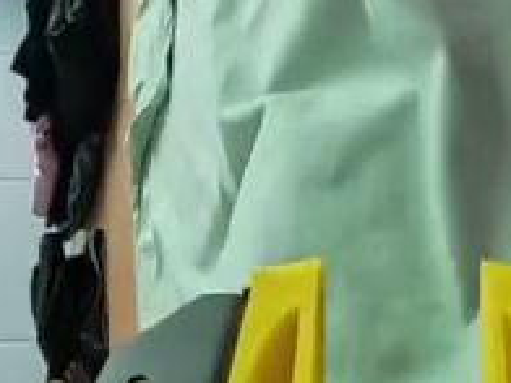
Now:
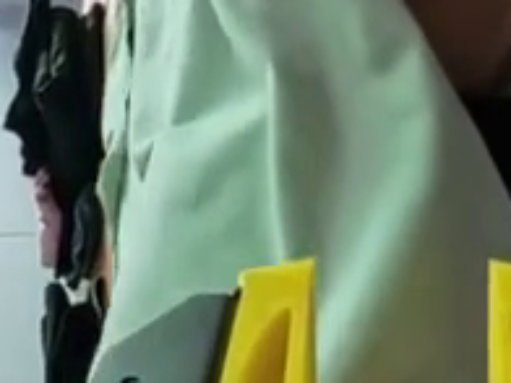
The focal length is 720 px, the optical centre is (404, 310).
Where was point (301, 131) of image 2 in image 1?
[472, 120]
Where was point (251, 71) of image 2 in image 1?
[394, 49]
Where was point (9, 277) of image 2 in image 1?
out of view
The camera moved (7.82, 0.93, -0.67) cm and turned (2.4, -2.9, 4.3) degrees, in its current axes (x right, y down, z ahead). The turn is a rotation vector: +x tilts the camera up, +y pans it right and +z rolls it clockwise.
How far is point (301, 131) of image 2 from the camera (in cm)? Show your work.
Same point in image 1: (472, 120)
Lens distortion: small
Corrected for the turn = (472, 120) rotated by (-2.4, 2.9, -4.3) degrees = (495, 145)
Disparity in x = 495 - 301 = 194 px
Pixels from centre = 495 - 404 = 91 px
Depth = (focal length * move right - pixels from centre * move ahead) / disparity = (720 * 7.82 - 91 * (-0.67)) / 194 = (5630.4 - (-60.97)) / 194 = 5691.37 / 194 = 29.3 cm
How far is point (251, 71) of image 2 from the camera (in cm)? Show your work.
Same point in image 1: (394, 49)
Lens distortion: too large to triangulate
Depth ≈ 30.6 cm
